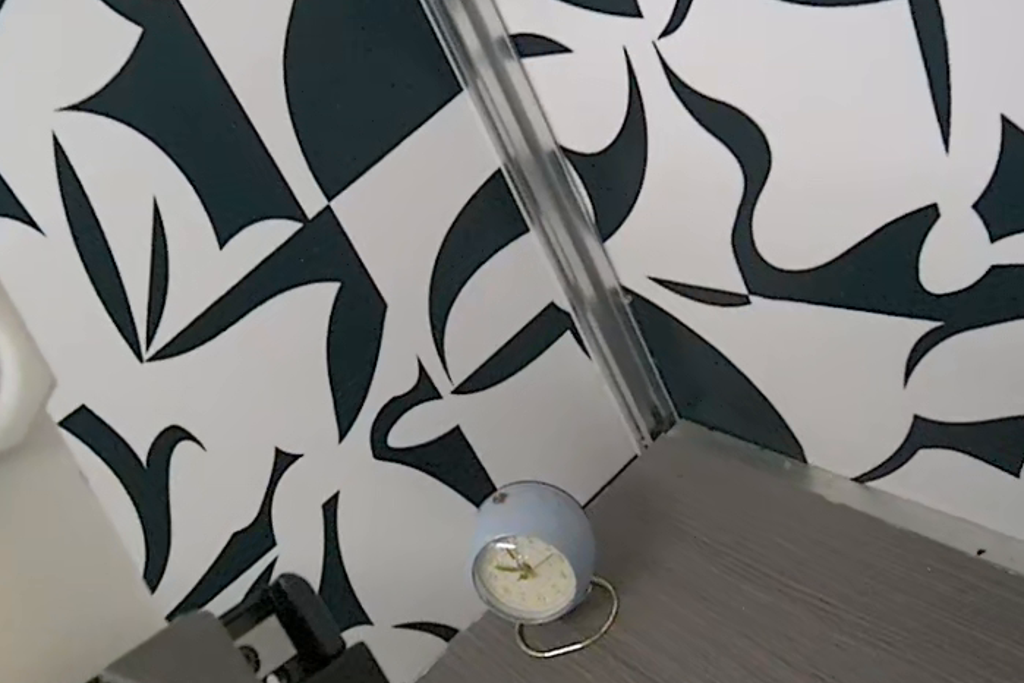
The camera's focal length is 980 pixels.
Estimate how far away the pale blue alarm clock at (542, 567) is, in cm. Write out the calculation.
Actual span ≈ 8.5 cm
Opposite edges: (476, 591), (595, 548)
Apparent span = √((595 - 476)² + (591 - 548)²) = 127 px
Depth = focal length · actual span / apparent span = 980 · 8.5 / 127 = 65.6 cm
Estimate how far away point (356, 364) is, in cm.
72.5
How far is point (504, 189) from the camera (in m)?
0.75
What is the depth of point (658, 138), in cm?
62.8
